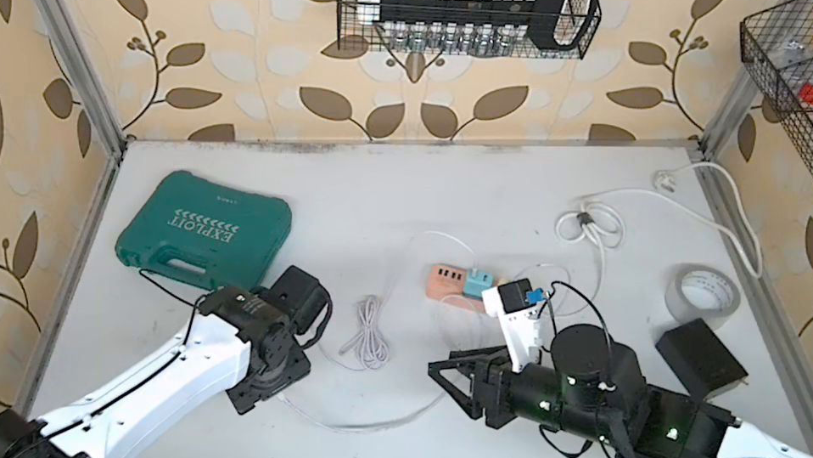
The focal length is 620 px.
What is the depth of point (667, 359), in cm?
93.2
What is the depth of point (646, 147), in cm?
121.8
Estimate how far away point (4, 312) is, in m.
0.924
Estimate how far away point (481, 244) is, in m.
1.070
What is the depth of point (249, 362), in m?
0.581
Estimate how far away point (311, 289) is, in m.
0.690
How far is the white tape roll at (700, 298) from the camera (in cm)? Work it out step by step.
Real size: about 10.3 cm
Endpoints: (676, 273), (725, 322)
Size in the image = sqrt((725 - 676)^2 + (322 - 273)^2) = 69 px
Depth = focal length * real size / size in the image = 620 * 10.3 / 69 = 92.6 cm
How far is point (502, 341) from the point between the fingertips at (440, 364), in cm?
10.3
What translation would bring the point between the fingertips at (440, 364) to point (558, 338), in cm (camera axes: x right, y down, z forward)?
9.4, -6.1, -14.5
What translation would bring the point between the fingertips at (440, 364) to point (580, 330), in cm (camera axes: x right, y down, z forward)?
11.3, -6.8, -14.7
